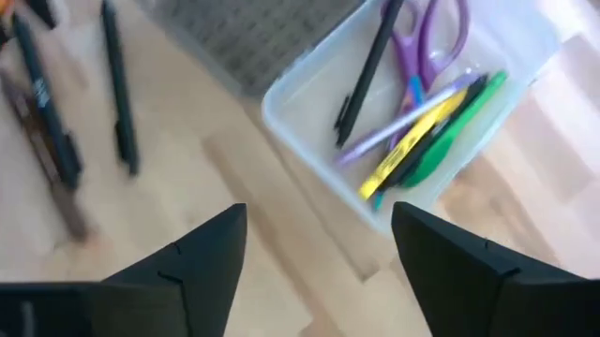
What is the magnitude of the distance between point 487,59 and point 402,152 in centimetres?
12.8

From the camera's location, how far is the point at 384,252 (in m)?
0.232

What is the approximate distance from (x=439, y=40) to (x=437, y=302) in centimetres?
24.6

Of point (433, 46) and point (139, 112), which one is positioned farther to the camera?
point (433, 46)

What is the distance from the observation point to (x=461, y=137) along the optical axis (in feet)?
0.830

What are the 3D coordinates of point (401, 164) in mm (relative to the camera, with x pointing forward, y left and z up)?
(229, -76, 4)

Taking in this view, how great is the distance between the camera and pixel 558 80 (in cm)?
27.5

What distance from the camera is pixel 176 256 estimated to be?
6.6 centimetres

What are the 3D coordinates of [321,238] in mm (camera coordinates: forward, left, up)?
(229, -16, -52)

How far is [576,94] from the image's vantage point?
27.4cm

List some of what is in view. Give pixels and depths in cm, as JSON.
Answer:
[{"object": "yellow marker", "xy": [412, 140], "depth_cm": 22.9}, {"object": "green marker", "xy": [437, 156], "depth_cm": 23.5}, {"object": "black pen", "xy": [367, 65], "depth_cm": 23.8}]

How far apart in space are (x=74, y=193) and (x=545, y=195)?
36.9 centimetres

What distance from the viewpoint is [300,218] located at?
23.0 centimetres

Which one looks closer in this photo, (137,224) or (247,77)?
(137,224)

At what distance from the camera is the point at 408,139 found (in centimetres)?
22.9

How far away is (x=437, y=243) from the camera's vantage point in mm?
79

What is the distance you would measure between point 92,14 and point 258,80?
0.469ft

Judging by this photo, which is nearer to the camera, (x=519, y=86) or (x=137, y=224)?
(x=137, y=224)
